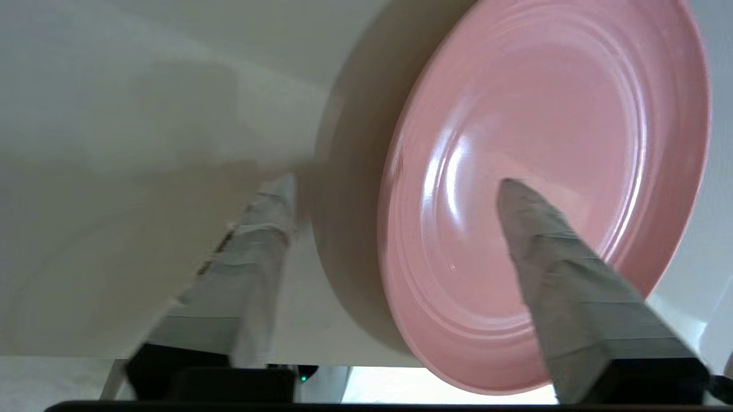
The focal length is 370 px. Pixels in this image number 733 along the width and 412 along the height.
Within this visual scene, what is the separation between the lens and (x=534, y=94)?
0.171 meters

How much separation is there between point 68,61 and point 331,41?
7.8 centimetres

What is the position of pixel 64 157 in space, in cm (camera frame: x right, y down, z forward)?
(-8.9, -1.6, 10.8)

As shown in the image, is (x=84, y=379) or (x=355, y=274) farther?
(x=84, y=379)

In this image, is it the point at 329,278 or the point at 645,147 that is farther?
the point at 645,147

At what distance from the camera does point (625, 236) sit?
0.721 ft

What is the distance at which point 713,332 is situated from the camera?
36.3cm

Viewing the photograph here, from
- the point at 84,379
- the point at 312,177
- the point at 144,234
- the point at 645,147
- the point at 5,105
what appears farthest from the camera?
the point at 84,379

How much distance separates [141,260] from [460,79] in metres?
0.135

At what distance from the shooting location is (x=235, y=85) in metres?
0.122

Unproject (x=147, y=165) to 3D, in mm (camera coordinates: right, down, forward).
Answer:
(-70, -15, 118)

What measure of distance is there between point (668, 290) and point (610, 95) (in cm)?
20.4

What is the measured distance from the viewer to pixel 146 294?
0.128 meters

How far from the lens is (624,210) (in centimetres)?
21.9

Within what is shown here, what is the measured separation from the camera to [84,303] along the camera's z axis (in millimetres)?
120

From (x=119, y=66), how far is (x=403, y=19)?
0.318 ft

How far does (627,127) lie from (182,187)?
0.224 metres

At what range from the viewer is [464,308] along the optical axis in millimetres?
189

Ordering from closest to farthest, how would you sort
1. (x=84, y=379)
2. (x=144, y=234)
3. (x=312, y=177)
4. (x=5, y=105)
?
(x=5, y=105) < (x=144, y=234) < (x=312, y=177) < (x=84, y=379)

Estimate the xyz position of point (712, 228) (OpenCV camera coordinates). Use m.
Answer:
(0.283, 0.014, 0.304)

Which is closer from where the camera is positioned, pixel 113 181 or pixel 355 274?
pixel 113 181

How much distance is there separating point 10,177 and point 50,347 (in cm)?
5.6

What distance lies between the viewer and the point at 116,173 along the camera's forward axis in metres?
0.115
